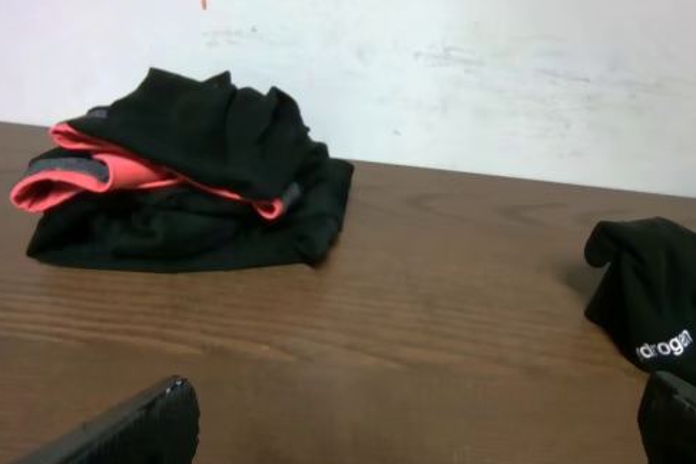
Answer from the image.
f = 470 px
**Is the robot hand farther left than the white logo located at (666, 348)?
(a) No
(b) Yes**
(b) Yes

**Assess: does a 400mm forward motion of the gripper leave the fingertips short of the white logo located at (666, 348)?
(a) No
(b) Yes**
(a) No

